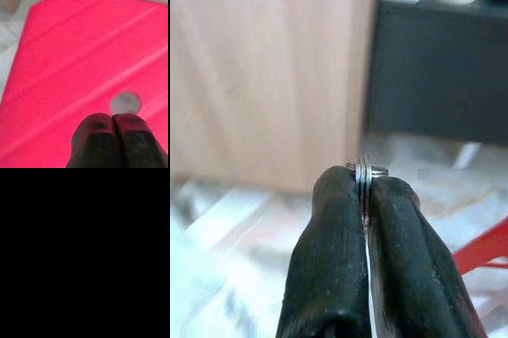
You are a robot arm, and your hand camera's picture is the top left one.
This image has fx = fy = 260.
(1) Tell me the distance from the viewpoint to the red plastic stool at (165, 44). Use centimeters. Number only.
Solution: 28.5
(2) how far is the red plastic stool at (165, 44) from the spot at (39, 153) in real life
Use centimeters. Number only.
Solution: 18.0
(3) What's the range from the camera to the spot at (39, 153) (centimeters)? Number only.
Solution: 25.8
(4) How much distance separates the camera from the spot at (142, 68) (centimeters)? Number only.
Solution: 27.8
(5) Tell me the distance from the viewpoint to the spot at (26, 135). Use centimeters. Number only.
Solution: 26.4
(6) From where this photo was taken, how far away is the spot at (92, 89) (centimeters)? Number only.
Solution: 27.4
